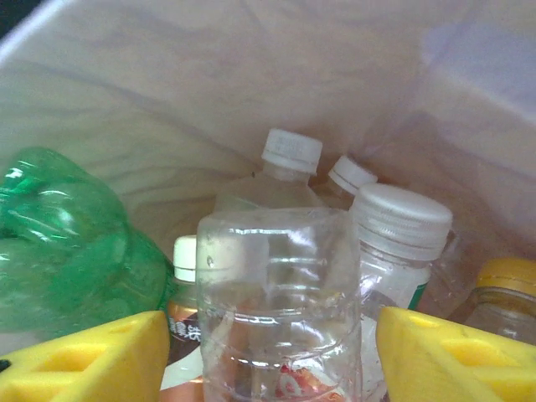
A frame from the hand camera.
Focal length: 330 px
**Question:** Determine whether the yellow cap @ (514, 274) is positioned to the right of the gripper in the frame.
A) No B) Yes
**Answer:** B

**Question:** How far forward along the gripper's axis does the yellow cap @ (514, 274) sit relative to the gripper's fingertips?
A) 83 mm B) 42 mm
**Answer:** B

